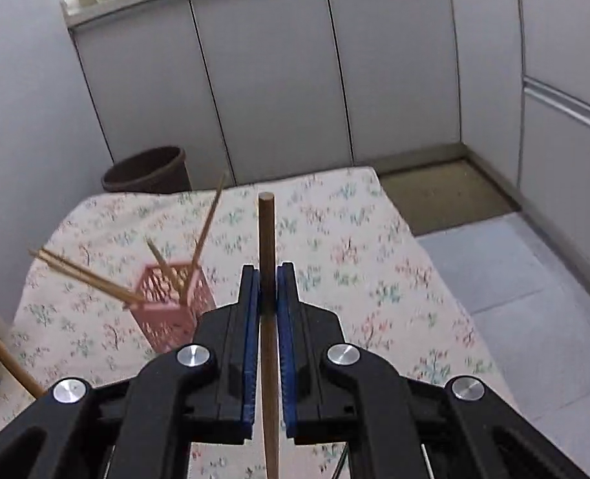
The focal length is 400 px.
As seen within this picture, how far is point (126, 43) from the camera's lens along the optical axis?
101.7 centimetres

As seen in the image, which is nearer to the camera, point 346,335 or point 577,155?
point 346,335

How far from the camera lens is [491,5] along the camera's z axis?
81.3 centimetres

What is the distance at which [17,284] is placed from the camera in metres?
0.689

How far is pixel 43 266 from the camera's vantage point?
586mm

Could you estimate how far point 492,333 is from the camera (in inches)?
29.56

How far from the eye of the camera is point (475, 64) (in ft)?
3.329

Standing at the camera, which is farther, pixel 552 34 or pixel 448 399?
pixel 552 34

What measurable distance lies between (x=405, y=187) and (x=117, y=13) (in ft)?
3.501

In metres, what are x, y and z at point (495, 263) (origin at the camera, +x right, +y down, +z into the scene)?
(0.500, 0.072, 0.910)

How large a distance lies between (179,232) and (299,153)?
0.696 metres

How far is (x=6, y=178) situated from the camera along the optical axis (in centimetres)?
68.8

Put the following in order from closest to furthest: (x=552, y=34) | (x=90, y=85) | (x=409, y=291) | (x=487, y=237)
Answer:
(x=409, y=291)
(x=552, y=34)
(x=487, y=237)
(x=90, y=85)

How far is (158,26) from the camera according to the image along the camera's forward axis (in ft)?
3.282

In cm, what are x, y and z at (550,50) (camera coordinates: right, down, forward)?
(56.0, -37.8, 65.2)

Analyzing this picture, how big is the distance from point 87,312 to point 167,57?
0.846m

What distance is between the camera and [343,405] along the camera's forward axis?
78 mm

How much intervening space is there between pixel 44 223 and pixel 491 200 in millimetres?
1239

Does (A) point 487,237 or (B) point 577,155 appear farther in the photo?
(A) point 487,237

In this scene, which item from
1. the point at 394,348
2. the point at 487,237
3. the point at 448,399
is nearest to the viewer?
the point at 448,399

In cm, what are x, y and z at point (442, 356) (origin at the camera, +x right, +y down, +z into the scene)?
(15.4, 12.5, 38.6)

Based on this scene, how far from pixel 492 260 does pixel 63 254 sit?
951 mm

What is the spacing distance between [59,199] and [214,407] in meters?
1.021
